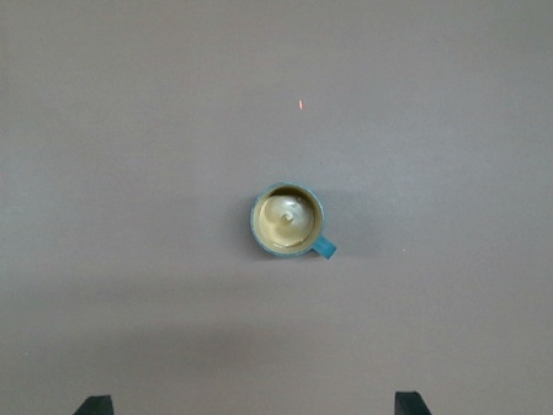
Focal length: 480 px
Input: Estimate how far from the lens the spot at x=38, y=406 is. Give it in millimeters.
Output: approx. 630 mm
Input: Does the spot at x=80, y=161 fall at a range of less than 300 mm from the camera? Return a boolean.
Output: false
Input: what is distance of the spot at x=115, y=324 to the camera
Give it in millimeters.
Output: approx. 630 mm
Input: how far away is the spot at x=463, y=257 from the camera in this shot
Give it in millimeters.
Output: approx. 620 mm
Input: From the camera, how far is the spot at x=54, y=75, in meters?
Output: approx. 0.641 m
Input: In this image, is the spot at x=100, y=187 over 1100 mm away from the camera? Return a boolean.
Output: false
